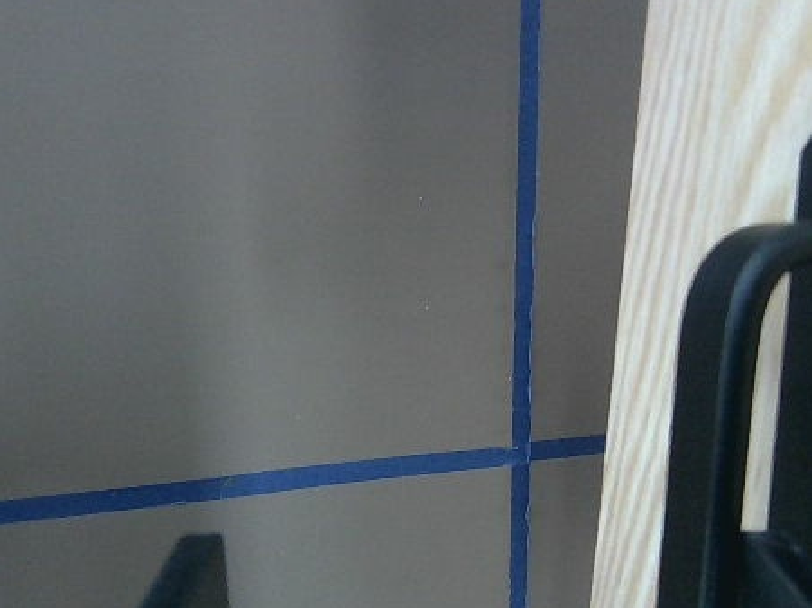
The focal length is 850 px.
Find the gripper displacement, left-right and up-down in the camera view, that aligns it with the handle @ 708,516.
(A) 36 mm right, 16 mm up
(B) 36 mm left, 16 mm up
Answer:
A
